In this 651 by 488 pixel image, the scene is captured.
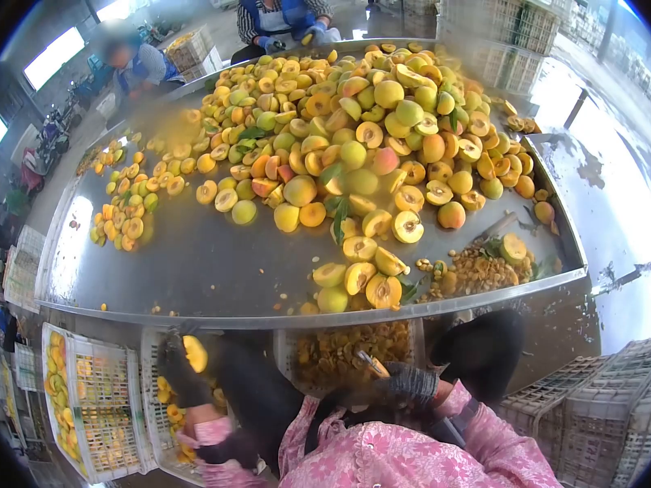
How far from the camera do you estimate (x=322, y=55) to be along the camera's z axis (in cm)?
90.1

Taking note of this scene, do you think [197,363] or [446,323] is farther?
[446,323]

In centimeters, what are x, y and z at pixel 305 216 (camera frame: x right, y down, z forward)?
(-4.1, -5.5, 51.0)

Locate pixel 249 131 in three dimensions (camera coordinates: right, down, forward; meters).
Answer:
(-0.215, -0.314, 0.629)

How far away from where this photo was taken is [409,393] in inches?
12.37

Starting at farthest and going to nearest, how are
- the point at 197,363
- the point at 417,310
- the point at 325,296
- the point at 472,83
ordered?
the point at 472,83 → the point at 325,296 → the point at 417,310 → the point at 197,363

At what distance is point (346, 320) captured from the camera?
15.25 inches

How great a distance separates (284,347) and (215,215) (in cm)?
38.5

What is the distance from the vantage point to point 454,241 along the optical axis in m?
0.470

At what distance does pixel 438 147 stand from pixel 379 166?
0.146 meters

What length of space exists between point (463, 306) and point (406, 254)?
0.511 feet

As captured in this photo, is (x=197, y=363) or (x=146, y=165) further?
(x=146, y=165)

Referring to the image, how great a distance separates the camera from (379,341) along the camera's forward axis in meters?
0.606

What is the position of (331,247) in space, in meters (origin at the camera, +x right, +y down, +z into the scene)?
(0.011, 0.007, 0.502)

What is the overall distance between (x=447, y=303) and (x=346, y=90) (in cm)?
47.2

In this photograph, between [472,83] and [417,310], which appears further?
[472,83]

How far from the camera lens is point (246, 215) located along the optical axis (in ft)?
1.834

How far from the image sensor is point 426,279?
0.443m

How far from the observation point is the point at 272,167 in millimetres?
532

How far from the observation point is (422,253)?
0.469 m

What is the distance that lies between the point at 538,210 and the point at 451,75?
0.420m

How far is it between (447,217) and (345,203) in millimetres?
208

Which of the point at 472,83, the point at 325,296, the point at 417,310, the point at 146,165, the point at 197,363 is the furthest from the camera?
the point at 146,165
